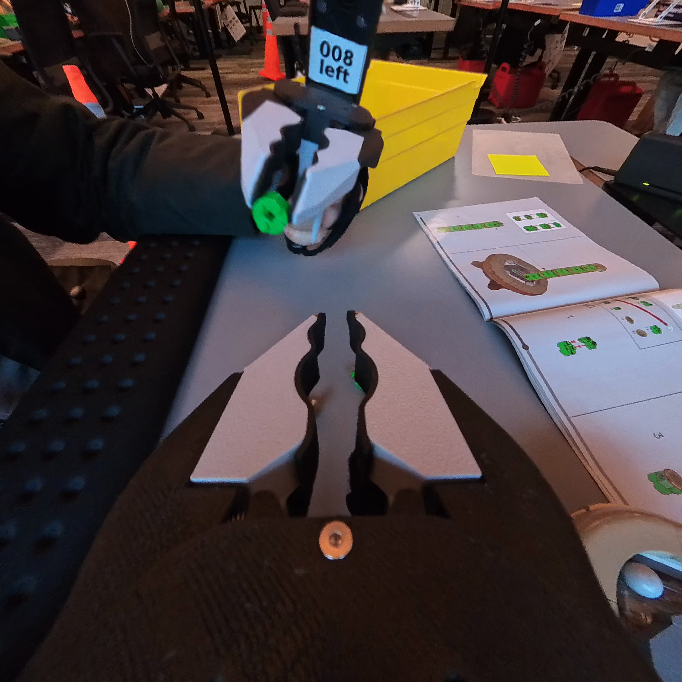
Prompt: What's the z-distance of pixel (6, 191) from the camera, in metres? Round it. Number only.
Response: 0.27

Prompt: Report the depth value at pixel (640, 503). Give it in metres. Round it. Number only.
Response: 0.16

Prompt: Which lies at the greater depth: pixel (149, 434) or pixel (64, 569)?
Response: pixel (149, 434)

